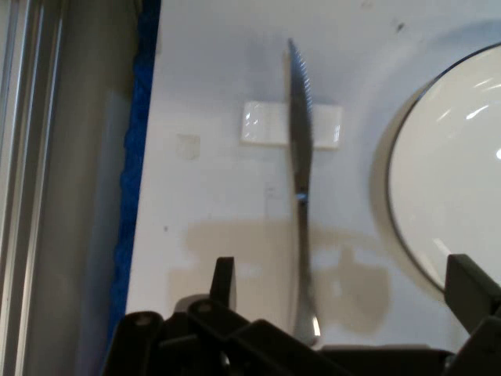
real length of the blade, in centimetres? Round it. 11
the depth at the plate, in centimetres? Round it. 33
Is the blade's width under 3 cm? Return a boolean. True
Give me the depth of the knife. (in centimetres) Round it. 36
